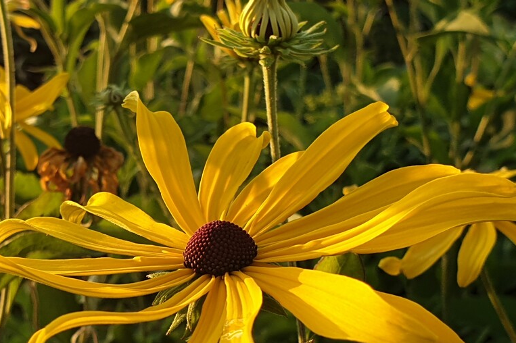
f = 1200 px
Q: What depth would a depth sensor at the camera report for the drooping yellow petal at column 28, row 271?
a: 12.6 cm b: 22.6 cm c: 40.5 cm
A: b
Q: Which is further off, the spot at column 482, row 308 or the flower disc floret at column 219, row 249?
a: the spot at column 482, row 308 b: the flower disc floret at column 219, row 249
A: a
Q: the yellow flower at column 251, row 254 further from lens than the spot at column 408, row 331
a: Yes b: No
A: a
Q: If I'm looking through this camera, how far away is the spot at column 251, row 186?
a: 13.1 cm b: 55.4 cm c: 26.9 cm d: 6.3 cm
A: c
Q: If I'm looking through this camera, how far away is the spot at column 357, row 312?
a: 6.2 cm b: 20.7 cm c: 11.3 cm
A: b
